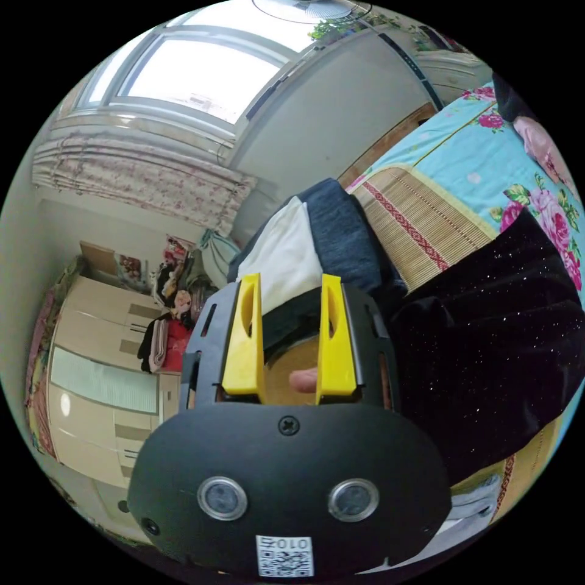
- What's the distance to pixel (275, 422) from the camera position?
(a) 6.9 cm
(b) 4.5 cm
- (b) 4.5 cm
- Estimate, in the real 3D scene, the distance from pixel (250, 387) to pixel (336, 387).
(a) 7.3 cm
(b) 3.4 cm
- (b) 3.4 cm
- Pixel (336, 387) is how far from the camera?
(a) 6.1 cm
(b) 3.1 cm
(c) 1.6 cm
(d) 11.9 cm
- (a) 6.1 cm
- I need the actual distance from pixel (172, 290) to pixel (230, 380), not the on-screen one.
(a) 162.2 cm
(b) 77.4 cm
(c) 37.0 cm
(d) 339.7 cm
- (a) 162.2 cm
- Estimate depth: pixel (250, 387).
(a) 12.1 cm
(b) 48.1 cm
(c) 24.1 cm
(d) 6.0 cm
- (d) 6.0 cm
- Pixel (230, 370) further away than pixel (178, 270)?
(a) No
(b) Yes
- (a) No
- Can you tell if pixel (172, 290) is closer to the camera than pixel (230, 380)?
(a) No
(b) Yes
- (a) No
